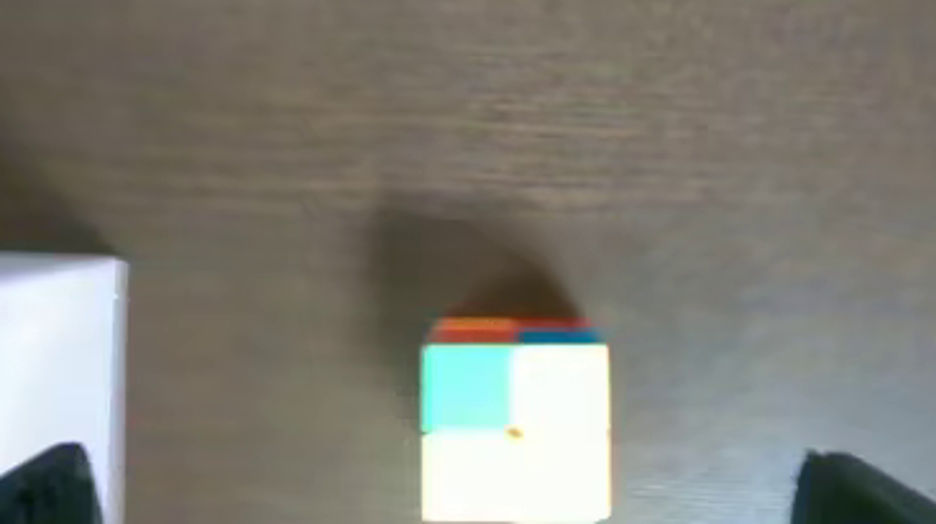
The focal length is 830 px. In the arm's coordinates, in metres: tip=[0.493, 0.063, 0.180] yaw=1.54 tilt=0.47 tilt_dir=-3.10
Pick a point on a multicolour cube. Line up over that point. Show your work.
Multicolour cube: at (517, 371)
Spot straight below the gripper: (476, 316)
Gap right in the picture ≈ 0.012 m
Gap up in the picture ≈ -0.012 m
Picture right, in the arm's axes = (cos(yaw), sin(yaw)) = (cos(1.54), sin(1.54)) = (0.031, 1.000)
Picture up, in the arm's axes = (-sin(yaw), cos(yaw)) = (-1.000, 0.031)
Move = gap right * picture right + gap up * picture up = 0.012 * (0.031, 1.000) + (-0.012) * (-1.000, 0.031) = (0.012, 0.012) m
Goal = tip + move = (0.493, 0.063) + (0.012, 0.012) = (0.505, 0.075) m
Length of the move = sqrt(0.012^2 + 0.012^2) = 0.017 m
Lined up before moving (within 0.02 m)? 0.017 < 0.02, so yes
